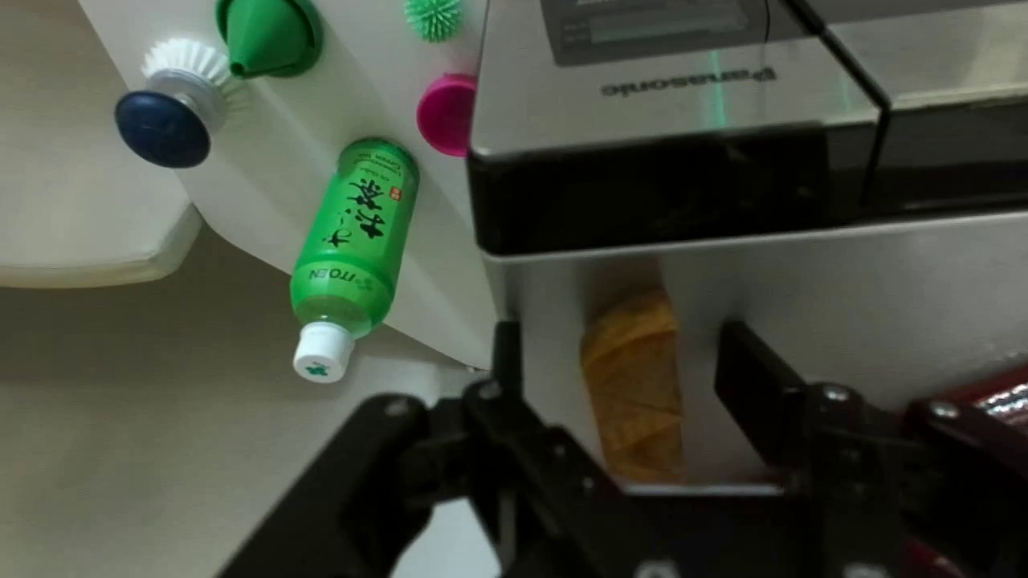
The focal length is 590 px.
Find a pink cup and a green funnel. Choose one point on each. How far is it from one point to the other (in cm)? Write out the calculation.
Pink cup: pixel (447, 99), depth ≈ 41.9 cm
Green funnel: pixel (269, 29), depth ≈ 38.1 cm
Offset in the image plane ≈ 11.6 cm
Depth offset = 41.9 - 38.1 = 3.8 cm
Distance = √(offset in the image plane² + depth offset²) = √(11.6² + 3.8²) = 12.2 cm
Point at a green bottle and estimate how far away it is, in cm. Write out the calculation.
Position in the image: (351, 255)
Edges: (304, 245), (397, 276)
Apparent span = √((397 - 304)² + (276 - 245)²) = 98 px
Physical span ≈ 6.4 cm
Distance = focal length · physical span / apparent span = 590 · 6.4 / 98 = 38.5 cm
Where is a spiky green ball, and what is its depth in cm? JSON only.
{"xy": [437, 30], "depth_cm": 38.9}
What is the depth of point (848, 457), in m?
0.095
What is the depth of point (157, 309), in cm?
75.6
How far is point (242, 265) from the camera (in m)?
0.790
